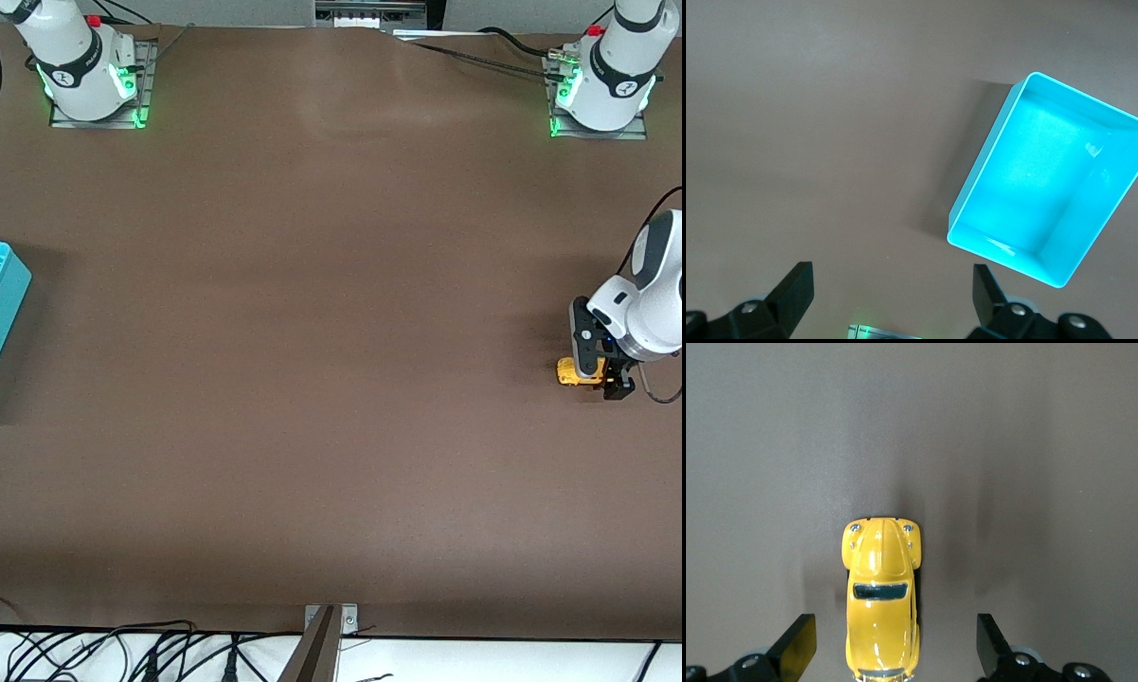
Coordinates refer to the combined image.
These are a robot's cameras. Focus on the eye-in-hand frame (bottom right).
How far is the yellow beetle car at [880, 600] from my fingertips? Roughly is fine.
2 cm.
